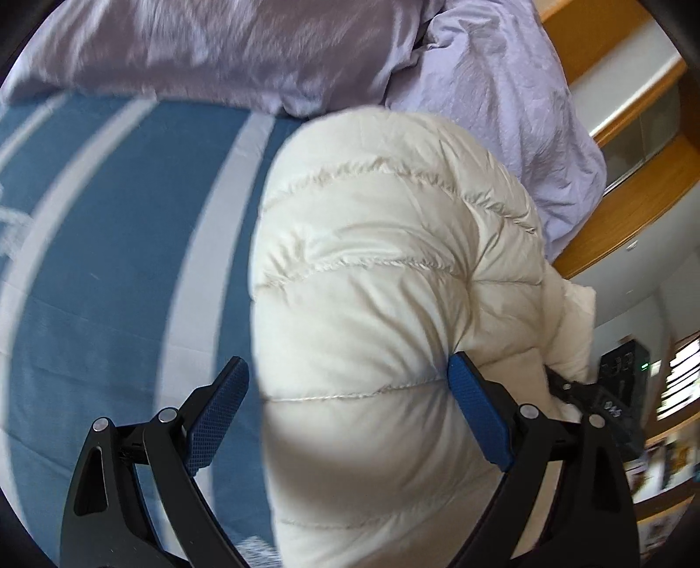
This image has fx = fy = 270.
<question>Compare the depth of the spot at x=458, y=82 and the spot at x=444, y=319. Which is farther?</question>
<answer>the spot at x=458, y=82</answer>
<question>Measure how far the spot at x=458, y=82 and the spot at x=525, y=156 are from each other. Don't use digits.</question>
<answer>fifteen centimetres</answer>
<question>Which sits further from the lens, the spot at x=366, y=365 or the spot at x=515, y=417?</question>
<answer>the spot at x=366, y=365</answer>
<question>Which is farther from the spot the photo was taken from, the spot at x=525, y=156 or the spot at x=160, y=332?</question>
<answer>the spot at x=525, y=156</answer>
